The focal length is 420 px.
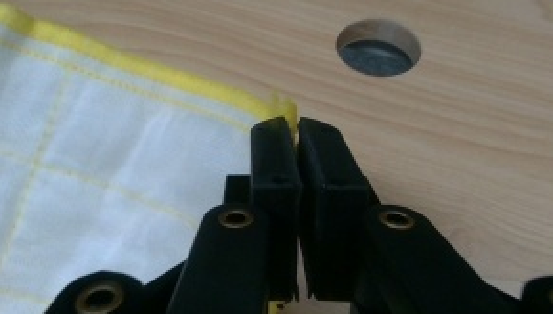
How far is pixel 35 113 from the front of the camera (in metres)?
0.117

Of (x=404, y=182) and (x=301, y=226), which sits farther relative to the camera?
(x=404, y=182)

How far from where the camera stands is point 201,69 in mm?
245

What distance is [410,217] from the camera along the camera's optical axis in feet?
0.240

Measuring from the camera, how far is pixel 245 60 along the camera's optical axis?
0.816 feet

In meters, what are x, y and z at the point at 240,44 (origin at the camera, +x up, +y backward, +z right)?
(0.070, -0.257, -0.023)

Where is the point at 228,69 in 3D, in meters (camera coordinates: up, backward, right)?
(0.052, -0.245, -0.029)

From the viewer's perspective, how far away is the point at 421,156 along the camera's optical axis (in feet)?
0.688

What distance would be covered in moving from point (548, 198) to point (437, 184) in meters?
0.048

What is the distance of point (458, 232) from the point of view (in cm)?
18.8

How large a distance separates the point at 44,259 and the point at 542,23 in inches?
11.48

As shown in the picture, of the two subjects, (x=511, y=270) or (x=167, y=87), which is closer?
(x=167, y=87)

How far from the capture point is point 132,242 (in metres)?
0.122

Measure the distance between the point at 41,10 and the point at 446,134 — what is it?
0.280m

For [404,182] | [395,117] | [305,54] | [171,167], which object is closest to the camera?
[171,167]

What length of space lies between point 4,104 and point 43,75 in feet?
0.076

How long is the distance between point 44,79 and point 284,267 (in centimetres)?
9.0

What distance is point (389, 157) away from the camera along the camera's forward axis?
0.687ft

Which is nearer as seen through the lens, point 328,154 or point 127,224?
point 328,154

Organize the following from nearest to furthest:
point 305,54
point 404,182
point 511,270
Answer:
point 511,270 → point 404,182 → point 305,54

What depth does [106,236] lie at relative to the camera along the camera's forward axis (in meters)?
0.124

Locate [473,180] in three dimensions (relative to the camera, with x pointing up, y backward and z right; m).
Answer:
(-0.011, -0.202, 0.092)

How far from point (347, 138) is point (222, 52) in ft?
0.314
